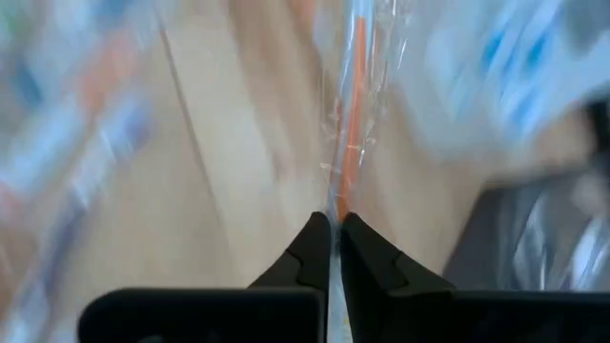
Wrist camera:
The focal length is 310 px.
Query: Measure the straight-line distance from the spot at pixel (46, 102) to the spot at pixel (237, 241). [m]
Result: Approximately 0.128 m.
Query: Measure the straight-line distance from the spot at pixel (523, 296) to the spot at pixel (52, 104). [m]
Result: Approximately 0.208 m.
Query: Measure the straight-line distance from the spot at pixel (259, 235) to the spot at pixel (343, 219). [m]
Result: Approximately 0.117 m.
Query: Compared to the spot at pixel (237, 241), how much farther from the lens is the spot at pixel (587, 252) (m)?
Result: Approximately 0.050 m.
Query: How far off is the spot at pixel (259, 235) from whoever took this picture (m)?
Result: Approximately 0.204 m.
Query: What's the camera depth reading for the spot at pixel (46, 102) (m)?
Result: Approximately 0.160 m.
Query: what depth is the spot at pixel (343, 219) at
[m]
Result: Approximately 0.099 m.
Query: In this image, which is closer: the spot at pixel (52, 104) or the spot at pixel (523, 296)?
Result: The spot at pixel (523, 296).
